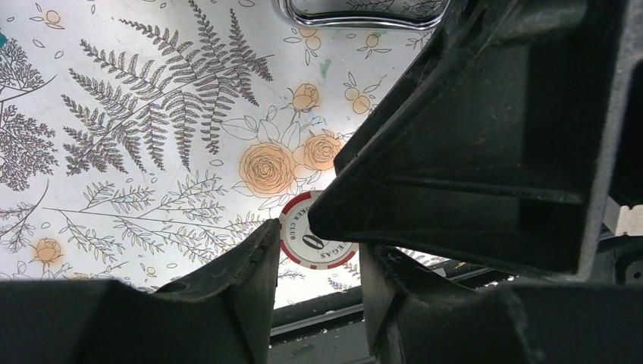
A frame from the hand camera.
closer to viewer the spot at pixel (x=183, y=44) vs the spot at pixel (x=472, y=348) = spot at pixel (x=472, y=348)
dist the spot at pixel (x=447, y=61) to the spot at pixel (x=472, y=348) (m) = 0.06
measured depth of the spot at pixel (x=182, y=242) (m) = 0.25
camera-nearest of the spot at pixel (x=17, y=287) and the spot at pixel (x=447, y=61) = spot at pixel (x=17, y=287)
